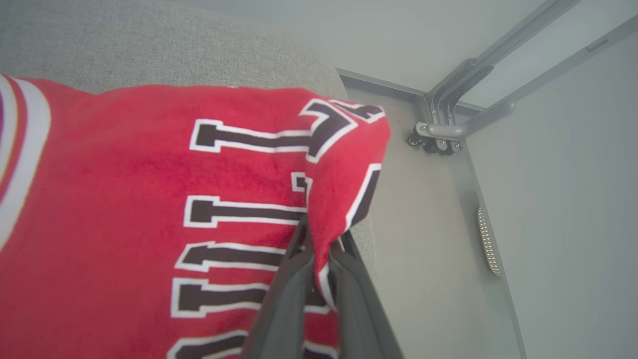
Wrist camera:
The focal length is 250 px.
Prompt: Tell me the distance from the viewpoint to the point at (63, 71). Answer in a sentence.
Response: The point at (63, 71) is at a depth of 15.3 centimeters.

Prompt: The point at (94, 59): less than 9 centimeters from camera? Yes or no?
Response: No.

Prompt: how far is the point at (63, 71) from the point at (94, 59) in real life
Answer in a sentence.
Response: The real-world distance between the point at (94, 59) and the point at (63, 71) is approximately 2.1 centimeters.

